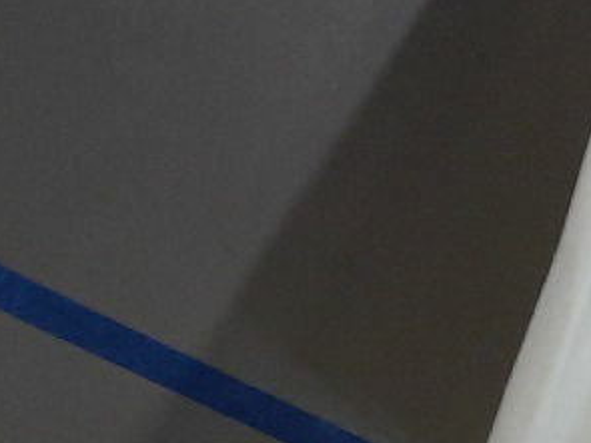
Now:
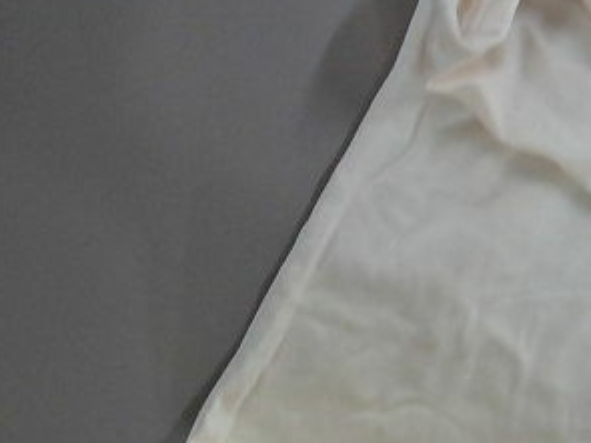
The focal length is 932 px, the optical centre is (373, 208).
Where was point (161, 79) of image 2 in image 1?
out of view
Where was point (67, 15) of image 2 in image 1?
out of view
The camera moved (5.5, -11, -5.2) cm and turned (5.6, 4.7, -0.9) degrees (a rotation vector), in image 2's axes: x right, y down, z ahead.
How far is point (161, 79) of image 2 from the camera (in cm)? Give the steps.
Match in image 1: out of view, so can't triangulate
Depth by eye ≈ 29.1 cm
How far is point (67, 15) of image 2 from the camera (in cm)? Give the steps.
Match in image 1: out of view, so can't triangulate
Depth by eye ≈ 28.2 cm
